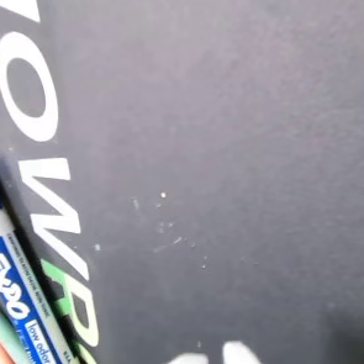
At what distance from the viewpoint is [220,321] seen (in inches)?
4.87

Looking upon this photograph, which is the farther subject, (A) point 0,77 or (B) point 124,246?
(A) point 0,77

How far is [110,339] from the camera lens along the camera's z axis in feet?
0.580

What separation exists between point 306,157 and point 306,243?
0.065 feet

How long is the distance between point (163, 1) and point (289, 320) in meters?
0.081

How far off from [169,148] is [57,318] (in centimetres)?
13.3

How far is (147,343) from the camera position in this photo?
0.157 meters

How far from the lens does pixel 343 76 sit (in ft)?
0.246

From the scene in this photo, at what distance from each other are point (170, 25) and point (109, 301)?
109mm

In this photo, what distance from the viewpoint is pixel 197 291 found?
12.6 cm

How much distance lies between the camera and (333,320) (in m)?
0.095

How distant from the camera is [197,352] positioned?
5.36 inches

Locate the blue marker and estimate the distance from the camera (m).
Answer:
(9, 283), 0.193 m

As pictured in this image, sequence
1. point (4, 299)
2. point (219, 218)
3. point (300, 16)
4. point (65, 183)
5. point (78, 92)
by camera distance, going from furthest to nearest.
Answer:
point (4, 299), point (65, 183), point (78, 92), point (219, 218), point (300, 16)

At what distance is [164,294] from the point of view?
5.45 inches

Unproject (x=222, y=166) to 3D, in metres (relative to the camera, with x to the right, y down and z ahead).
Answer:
(0.010, -0.004, 0.103)

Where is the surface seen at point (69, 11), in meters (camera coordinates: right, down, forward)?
(-0.032, -0.049, 0.123)

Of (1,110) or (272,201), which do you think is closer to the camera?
(272,201)
